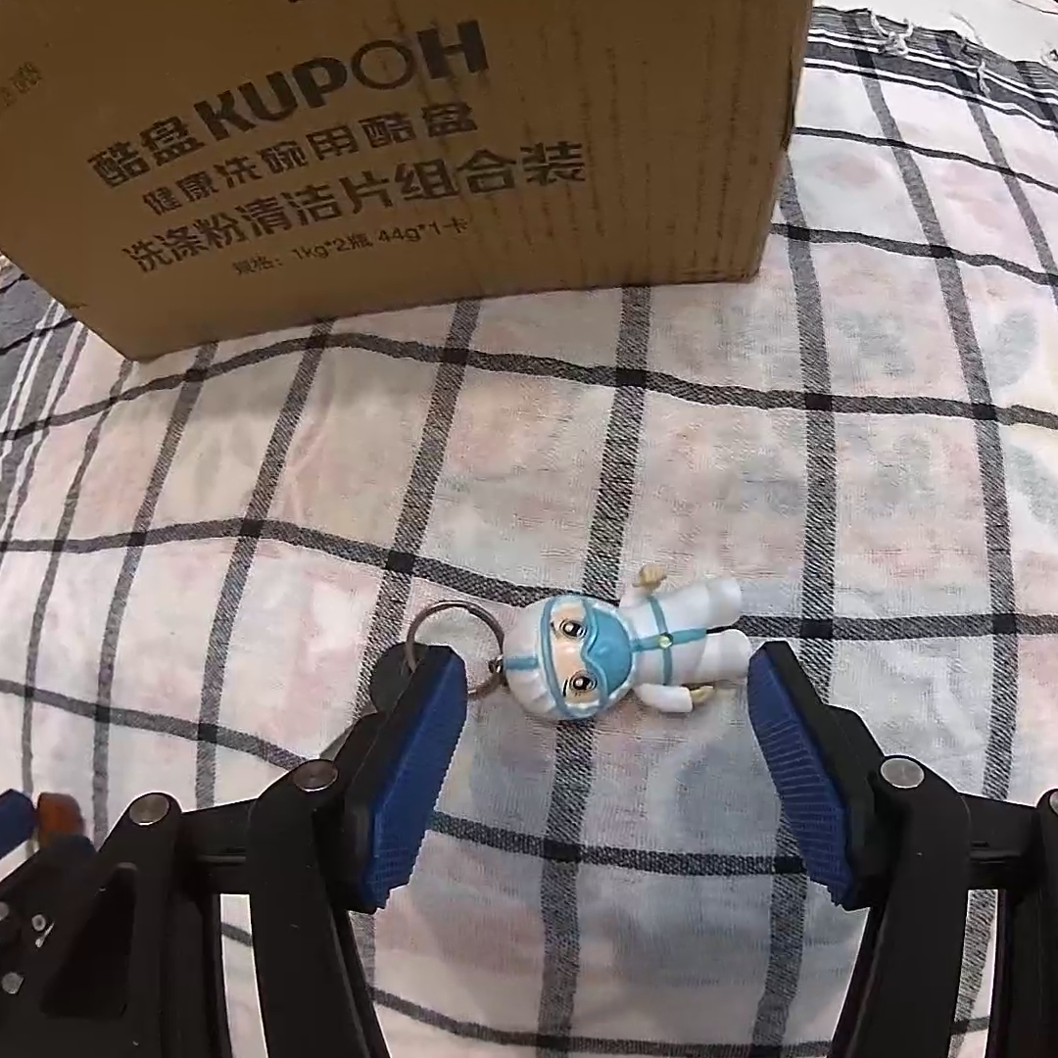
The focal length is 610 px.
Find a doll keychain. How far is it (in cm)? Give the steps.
Pixel: (576, 655)
Edges: (575, 594), (582, 718)
Apparent size = sqrt((582 - 575)**2 + (718 - 594)**2) = 124 px
Real size ~ 2.6 cm
Distance = focal length * real size / apparent size = 610 * 2.6 / 124 = 12.8 cm
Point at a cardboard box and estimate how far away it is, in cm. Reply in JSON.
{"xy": [320, 72], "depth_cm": 8.6}
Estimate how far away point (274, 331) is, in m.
0.176
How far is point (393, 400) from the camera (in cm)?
16.3
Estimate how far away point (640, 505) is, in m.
0.147
